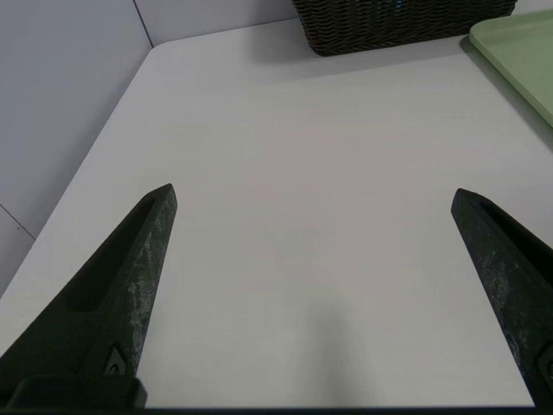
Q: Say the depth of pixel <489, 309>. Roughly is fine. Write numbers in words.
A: One hundred ninety-six millimetres.
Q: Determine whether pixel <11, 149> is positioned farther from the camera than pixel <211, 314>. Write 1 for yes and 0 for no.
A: 1
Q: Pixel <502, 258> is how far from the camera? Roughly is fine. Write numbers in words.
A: Ninety-three millimetres.
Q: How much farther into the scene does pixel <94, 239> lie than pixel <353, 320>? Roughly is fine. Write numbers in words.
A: Eighty-eight millimetres.
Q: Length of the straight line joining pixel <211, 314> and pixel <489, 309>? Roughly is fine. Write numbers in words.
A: One hundred fifty-eight millimetres.
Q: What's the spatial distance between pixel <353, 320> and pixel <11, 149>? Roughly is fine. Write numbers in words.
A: Three hundred nine millimetres.
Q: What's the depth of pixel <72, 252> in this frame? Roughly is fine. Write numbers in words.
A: Two hundred eighty-eight millimetres.
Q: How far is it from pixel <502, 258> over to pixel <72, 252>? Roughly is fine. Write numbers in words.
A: Two hundred ninety-two millimetres.
